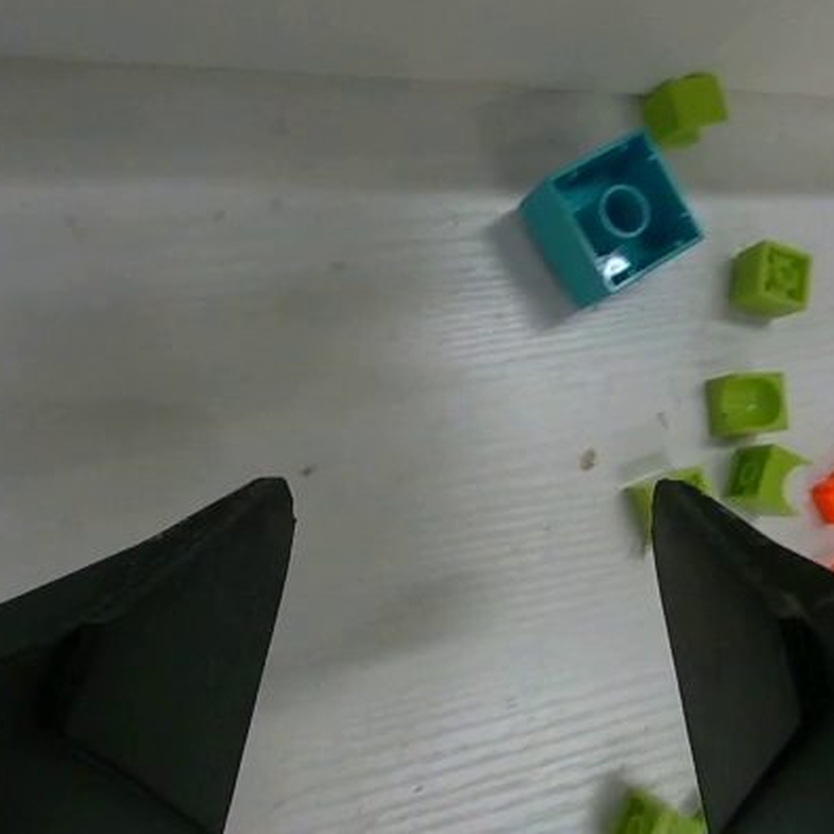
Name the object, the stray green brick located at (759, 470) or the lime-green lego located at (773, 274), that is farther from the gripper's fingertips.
the lime-green lego

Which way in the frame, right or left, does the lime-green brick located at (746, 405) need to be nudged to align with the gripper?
left

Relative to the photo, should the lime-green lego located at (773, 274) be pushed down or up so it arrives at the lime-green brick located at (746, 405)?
down

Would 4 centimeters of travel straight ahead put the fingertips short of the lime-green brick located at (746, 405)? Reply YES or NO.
YES

